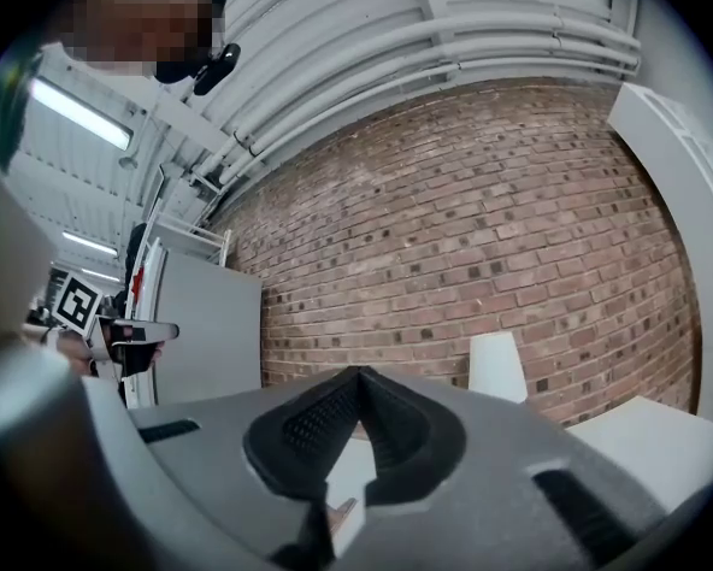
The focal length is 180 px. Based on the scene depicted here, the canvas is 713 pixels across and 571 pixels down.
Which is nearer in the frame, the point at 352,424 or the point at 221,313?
the point at 352,424

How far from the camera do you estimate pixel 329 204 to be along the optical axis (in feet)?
2.992

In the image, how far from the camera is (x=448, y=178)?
25.10 inches

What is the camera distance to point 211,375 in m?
0.597

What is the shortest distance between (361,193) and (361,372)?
2.892 feet

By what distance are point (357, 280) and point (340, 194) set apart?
0.488 m

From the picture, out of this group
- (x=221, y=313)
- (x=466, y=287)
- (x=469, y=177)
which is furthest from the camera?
(x=221, y=313)

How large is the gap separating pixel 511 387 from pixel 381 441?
44.4 centimetres

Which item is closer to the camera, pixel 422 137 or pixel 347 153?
pixel 422 137

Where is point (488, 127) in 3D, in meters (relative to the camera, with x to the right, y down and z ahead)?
(0.634, -0.756, 0.574)

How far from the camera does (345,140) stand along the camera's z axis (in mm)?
987

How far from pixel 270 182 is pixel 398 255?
130.5 centimetres

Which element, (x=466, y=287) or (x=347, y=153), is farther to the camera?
(x=347, y=153)

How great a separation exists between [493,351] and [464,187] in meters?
0.606

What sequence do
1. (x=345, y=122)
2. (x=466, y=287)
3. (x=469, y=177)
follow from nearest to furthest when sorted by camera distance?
(x=466, y=287) < (x=469, y=177) < (x=345, y=122)

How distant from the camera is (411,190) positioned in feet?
2.319

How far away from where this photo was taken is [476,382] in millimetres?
384

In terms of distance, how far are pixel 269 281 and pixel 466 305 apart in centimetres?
100.1

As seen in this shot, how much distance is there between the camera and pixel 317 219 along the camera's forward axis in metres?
0.928

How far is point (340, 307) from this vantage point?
0.756 m

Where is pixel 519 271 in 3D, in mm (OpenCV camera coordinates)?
(533, -40, 473)

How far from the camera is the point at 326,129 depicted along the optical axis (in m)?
1.094

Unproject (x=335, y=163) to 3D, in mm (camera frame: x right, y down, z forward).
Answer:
(-131, -741, 970)
